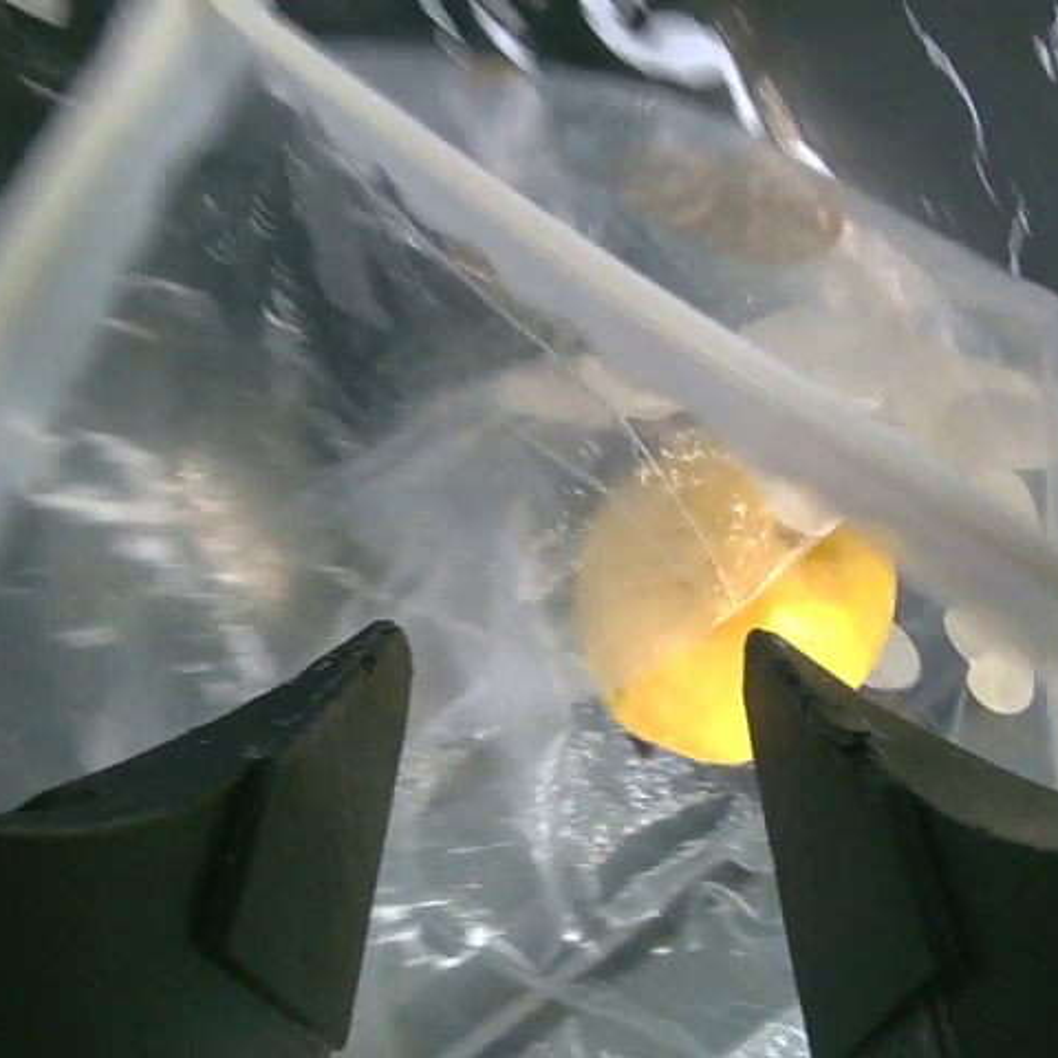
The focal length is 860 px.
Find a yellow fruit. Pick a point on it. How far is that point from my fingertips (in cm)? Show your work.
Where the fingertips would meet: at (580, 648), depth ≈ 14.9 cm
Yellow fruit: at (679, 556), depth ≈ 18.8 cm
Forward = object depth - fingertip depth = 18.8 - 14.9 = 3.9 cm
Right of the fingertips ≈ 2.1 cm
Down from the fingertips ≈ -1.5 cm
Distance = √(forward² + right² + down²) = √(3.9² + 2.1² + (-1.5)²) = 4.7 cm
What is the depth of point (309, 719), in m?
0.098
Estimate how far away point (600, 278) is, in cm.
20.6
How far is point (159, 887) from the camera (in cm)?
6.1
